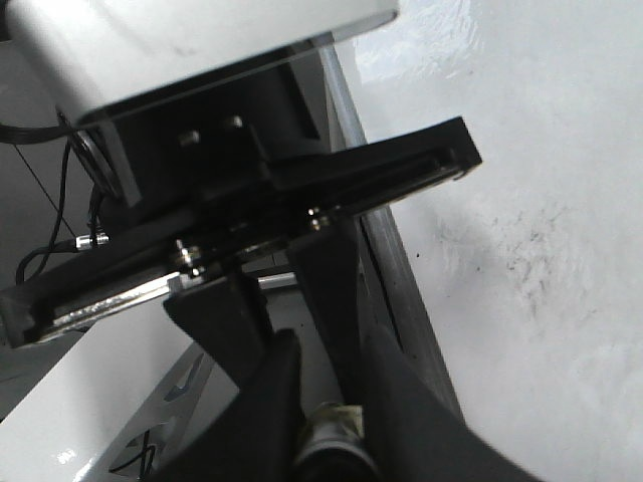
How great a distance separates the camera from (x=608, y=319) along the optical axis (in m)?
0.20

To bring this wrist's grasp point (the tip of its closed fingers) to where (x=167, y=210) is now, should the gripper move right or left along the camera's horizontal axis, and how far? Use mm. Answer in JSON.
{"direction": "left", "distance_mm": 47}

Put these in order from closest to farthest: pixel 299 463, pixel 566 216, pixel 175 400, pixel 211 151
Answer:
pixel 299 463, pixel 211 151, pixel 566 216, pixel 175 400

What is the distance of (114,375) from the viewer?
1.423 feet

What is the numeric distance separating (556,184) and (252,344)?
0.571 feet

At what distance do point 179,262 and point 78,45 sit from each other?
79mm

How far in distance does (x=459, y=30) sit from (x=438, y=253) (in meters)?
0.18

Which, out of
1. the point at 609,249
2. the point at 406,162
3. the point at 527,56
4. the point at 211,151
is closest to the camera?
the point at 211,151

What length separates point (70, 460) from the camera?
0.41 meters

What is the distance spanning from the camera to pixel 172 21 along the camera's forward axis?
81 mm

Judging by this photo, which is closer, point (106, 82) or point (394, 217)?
point (106, 82)

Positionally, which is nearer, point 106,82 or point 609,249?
point 106,82

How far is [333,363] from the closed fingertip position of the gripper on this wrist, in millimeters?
33

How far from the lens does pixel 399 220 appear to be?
331mm

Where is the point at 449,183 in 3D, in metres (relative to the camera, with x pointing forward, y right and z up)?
(0.307, 0.077, 0.029)

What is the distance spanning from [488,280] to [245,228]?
151 millimetres

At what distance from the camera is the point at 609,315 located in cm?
19.9

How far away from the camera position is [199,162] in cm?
13.9

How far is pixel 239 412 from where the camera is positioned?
79 mm

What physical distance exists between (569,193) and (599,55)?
0.07 m

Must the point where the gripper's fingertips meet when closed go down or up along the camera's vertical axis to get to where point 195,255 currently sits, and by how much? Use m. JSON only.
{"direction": "up", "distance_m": 0.024}

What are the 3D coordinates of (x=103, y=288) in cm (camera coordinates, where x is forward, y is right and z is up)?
(15.5, -6.9, -1.8)

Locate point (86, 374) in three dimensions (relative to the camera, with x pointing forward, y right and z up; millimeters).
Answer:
(437, -210, -126)

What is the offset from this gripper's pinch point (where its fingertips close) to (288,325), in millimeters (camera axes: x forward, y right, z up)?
(83, -16, -7)

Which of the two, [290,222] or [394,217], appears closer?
[290,222]

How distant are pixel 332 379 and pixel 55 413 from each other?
1.111ft

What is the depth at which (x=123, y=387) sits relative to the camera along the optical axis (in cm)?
43.0
